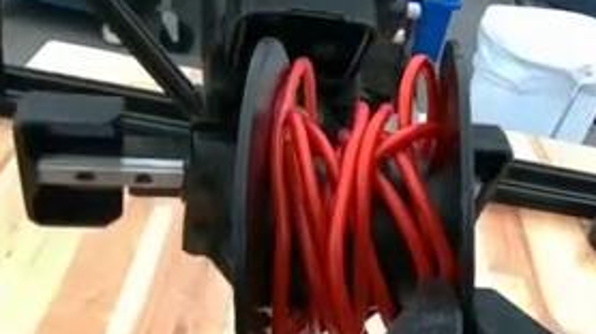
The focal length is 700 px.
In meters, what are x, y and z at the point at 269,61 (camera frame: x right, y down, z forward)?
(-0.005, -0.021, 0.139)

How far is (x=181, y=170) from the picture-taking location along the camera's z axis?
0.262 meters

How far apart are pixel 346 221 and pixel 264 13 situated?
0.400ft

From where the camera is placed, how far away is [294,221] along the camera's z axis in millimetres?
126

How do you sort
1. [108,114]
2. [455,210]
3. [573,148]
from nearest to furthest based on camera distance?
[455,210], [108,114], [573,148]

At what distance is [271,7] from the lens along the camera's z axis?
22.7cm

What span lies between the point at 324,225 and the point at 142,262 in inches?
18.43

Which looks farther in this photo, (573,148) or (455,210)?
(573,148)

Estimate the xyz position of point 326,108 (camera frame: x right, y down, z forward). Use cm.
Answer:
(1.2, -2.2, 26.6)

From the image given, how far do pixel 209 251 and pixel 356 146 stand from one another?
15.1 centimetres

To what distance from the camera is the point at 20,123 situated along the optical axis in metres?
0.238

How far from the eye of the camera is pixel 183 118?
74.6 cm

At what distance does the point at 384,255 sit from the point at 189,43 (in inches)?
102.54

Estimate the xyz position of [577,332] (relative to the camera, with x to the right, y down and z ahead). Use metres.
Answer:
(0.245, 0.146, 0.576)

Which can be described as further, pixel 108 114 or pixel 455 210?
pixel 108 114

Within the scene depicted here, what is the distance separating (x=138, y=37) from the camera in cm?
66.4

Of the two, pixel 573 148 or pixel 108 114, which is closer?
pixel 108 114

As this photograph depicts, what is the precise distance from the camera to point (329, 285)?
0.121m

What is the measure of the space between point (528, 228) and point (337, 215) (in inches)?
24.86

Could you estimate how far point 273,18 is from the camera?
0.229 meters

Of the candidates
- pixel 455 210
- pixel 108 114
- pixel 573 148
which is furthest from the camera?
pixel 573 148

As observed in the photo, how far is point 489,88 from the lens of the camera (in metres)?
1.830

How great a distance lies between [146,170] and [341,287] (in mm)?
153
